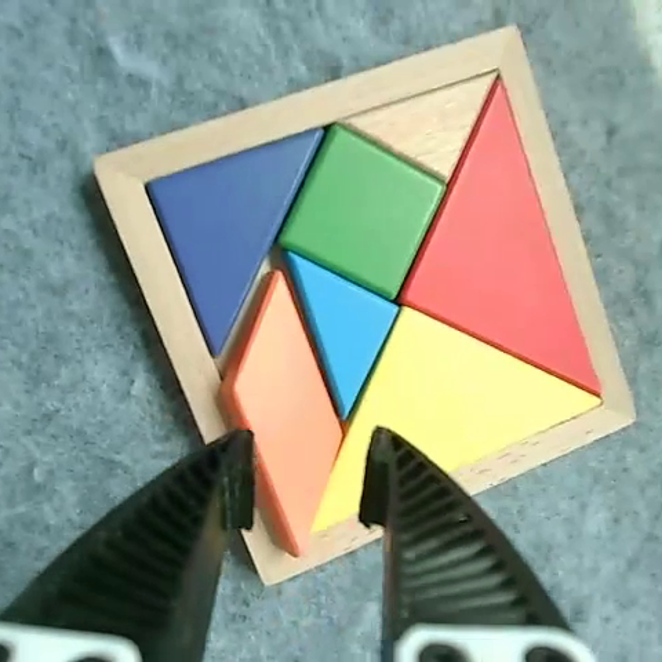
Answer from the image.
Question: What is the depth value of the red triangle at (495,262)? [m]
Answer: Close to 0.18 m.

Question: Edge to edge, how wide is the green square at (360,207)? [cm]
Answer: It's about 4 cm across.

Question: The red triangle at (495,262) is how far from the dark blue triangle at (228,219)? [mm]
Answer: Straight line: 76 mm.

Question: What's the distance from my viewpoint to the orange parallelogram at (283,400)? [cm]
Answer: Roughly 17 cm from the viewpoint.

